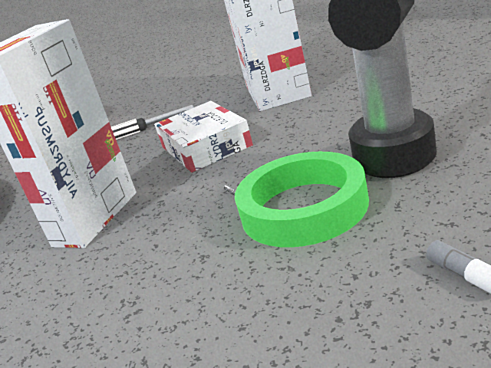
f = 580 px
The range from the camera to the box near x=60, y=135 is 0.470 m.
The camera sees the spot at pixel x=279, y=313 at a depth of 0.363 m.
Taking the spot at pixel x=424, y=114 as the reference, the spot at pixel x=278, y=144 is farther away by 0.103 m.
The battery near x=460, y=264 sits 0.343 m from the camera.
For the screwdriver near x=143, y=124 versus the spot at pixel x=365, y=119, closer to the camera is the spot at pixel x=365, y=119.
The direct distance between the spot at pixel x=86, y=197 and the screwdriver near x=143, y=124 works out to 0.218 m.
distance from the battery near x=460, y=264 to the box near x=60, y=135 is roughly 0.317 m
